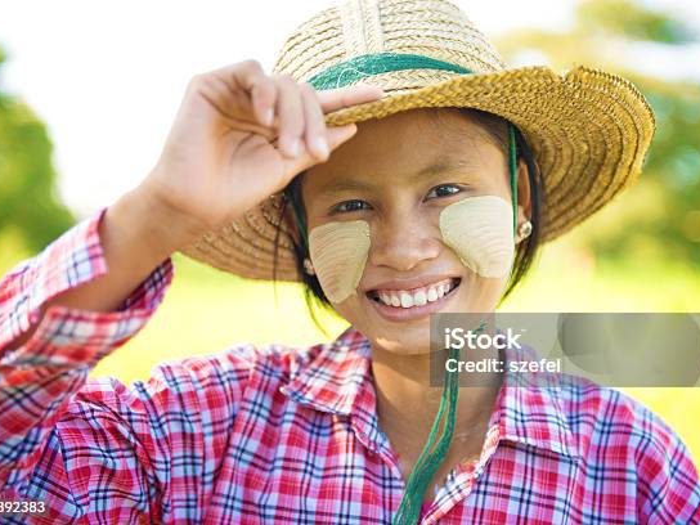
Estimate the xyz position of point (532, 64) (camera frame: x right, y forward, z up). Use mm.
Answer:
(306, 1453, 332)

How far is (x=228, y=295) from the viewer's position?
571cm

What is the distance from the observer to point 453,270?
1.62 m

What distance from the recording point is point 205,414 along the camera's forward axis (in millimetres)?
1739

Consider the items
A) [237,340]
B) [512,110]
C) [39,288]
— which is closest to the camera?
[39,288]

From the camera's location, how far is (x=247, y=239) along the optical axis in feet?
6.74

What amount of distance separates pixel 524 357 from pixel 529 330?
0.23 m

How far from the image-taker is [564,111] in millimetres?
1693

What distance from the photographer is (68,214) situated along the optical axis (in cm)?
752

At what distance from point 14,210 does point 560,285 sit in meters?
4.63

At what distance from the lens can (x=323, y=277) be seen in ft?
5.51

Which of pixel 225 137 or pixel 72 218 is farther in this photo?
pixel 72 218

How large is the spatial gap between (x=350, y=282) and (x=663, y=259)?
570cm

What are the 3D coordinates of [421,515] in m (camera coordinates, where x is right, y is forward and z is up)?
(0.14, 1.66, -0.49)

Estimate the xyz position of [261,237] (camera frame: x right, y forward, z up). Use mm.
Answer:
(-209, 2057, 59)

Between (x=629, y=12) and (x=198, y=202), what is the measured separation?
33.8 feet

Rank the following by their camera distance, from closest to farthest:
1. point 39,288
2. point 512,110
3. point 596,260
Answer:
point 39,288
point 512,110
point 596,260

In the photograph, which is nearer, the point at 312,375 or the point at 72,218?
the point at 312,375

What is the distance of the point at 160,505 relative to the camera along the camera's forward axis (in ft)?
5.59

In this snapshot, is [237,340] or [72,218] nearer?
[237,340]

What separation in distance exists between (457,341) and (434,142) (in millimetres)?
400

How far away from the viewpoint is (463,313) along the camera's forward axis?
5.44 ft

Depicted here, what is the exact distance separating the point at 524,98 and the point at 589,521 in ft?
2.66
